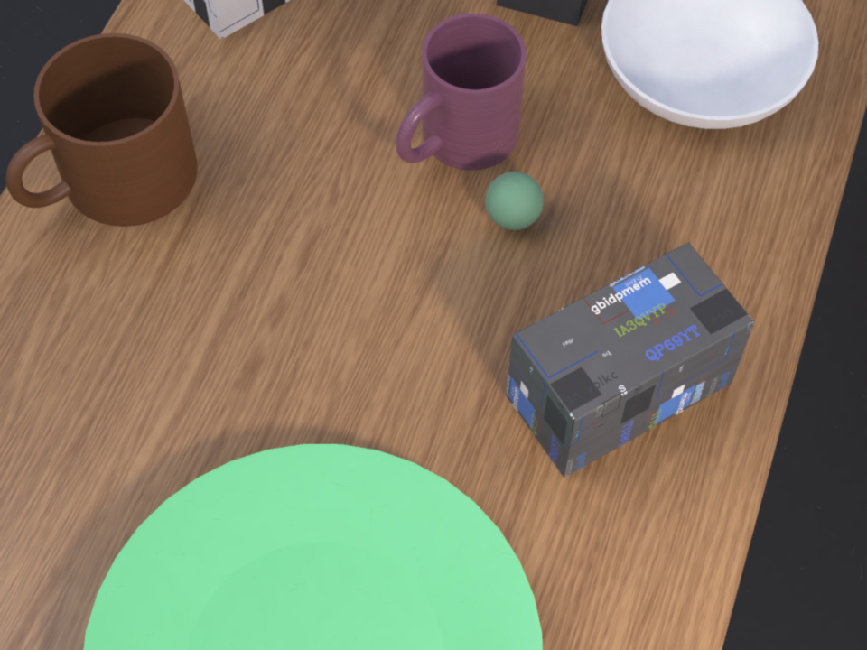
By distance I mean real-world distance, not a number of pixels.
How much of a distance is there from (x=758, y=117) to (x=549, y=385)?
0.901 feet

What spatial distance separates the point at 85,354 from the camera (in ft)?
3.081

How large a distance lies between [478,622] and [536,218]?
0.911ft

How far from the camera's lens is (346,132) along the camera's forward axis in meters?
1.030

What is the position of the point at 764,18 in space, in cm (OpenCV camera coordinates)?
(23.7, -22.0, 106.1)

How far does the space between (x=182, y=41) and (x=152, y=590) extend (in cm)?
42.3

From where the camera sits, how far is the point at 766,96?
1.035 meters

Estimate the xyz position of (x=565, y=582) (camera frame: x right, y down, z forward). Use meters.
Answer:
(0.077, 0.150, 0.863)

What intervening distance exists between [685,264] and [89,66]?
16.14 inches

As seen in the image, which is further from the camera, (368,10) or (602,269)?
(368,10)

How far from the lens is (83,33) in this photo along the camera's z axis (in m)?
2.221

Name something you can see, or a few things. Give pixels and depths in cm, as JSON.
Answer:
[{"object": "box", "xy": [626, 357], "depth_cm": 85.1}]

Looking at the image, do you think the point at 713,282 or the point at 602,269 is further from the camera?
the point at 602,269

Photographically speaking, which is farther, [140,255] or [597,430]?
[140,255]

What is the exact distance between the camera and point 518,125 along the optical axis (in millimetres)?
1008

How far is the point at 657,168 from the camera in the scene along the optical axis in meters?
1.015

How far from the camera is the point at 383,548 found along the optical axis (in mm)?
868

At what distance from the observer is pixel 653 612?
2.803 feet
